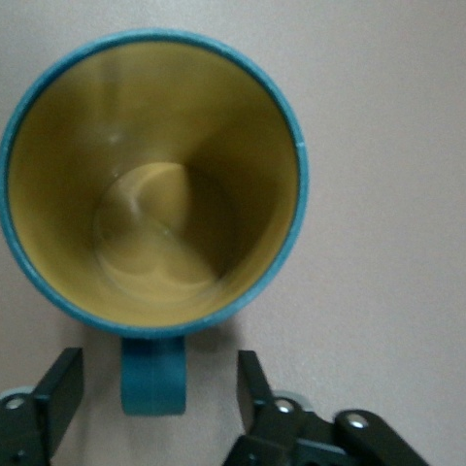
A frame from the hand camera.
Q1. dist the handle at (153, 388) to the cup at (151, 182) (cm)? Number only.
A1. 11.5

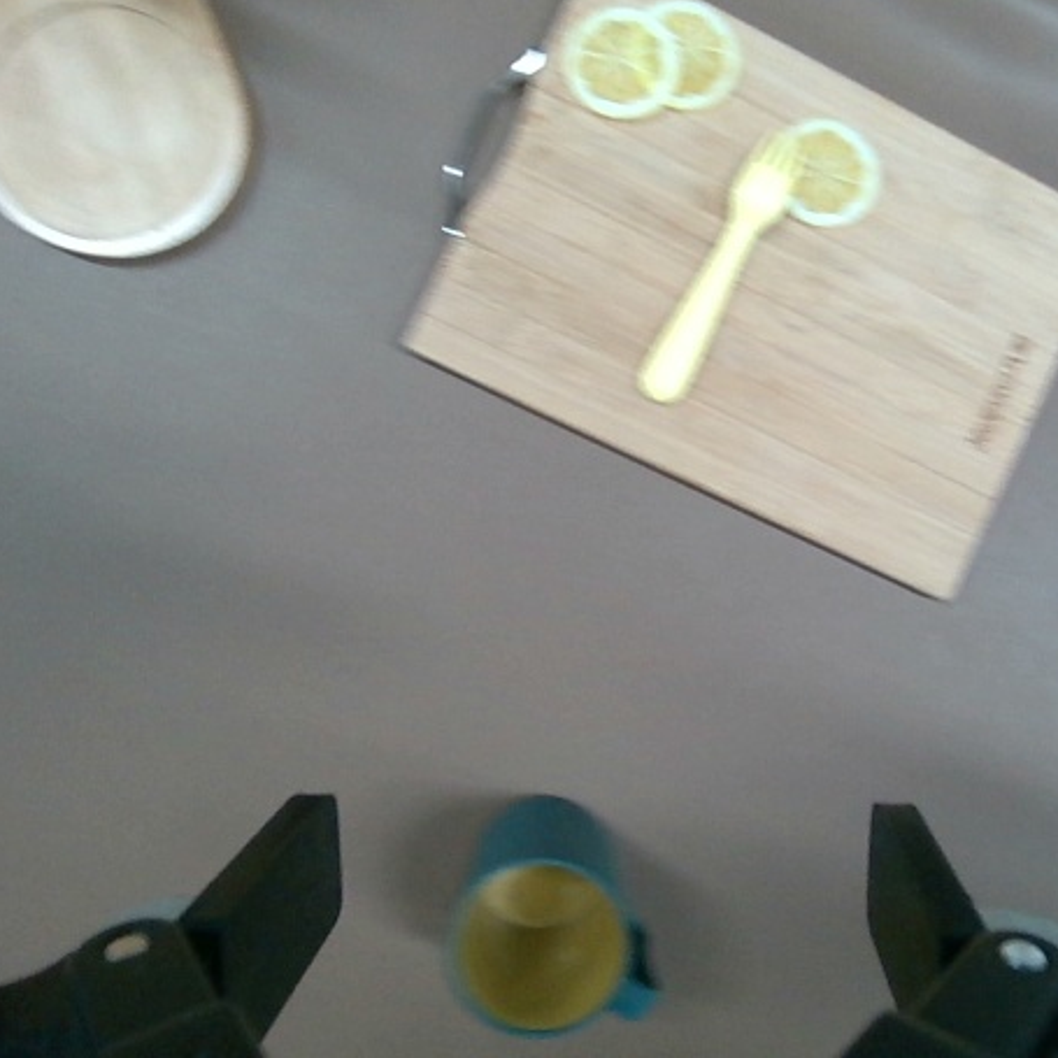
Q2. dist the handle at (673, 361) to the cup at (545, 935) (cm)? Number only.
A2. 31.0

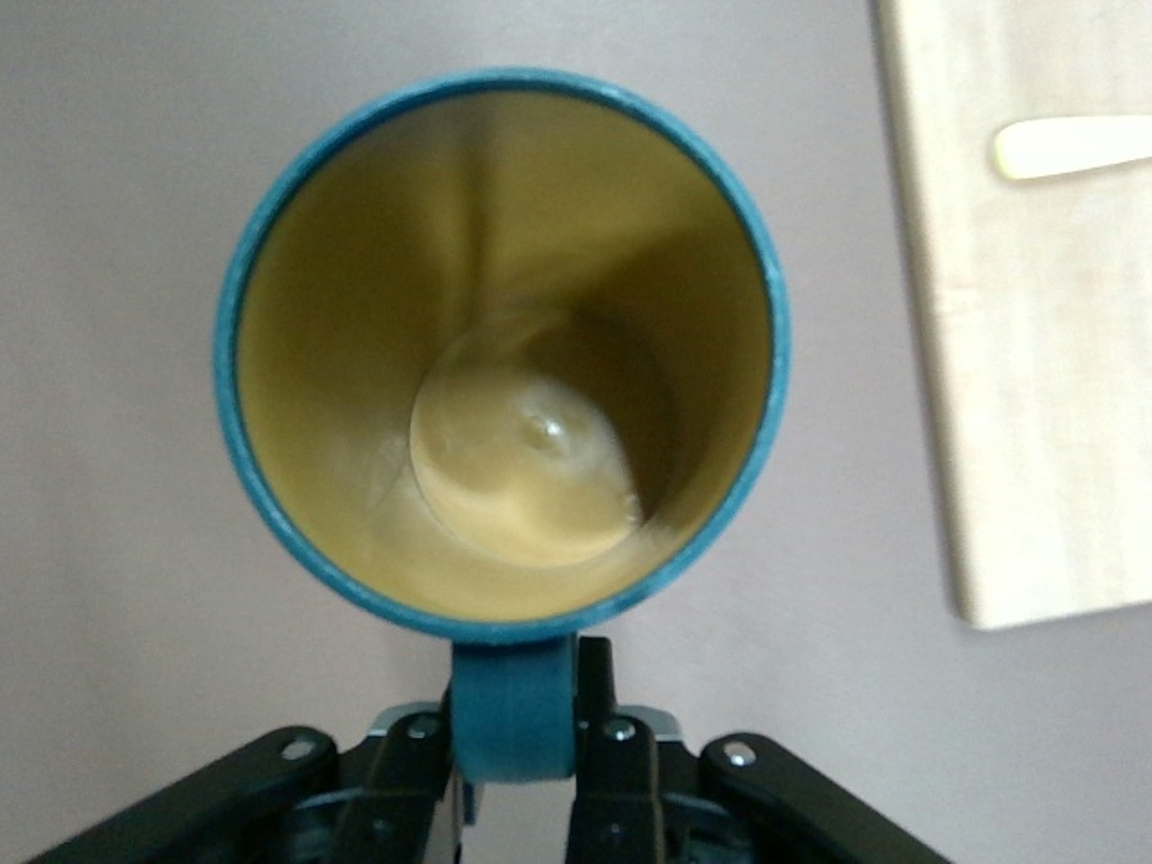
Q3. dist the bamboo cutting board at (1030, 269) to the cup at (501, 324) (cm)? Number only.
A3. 23.7

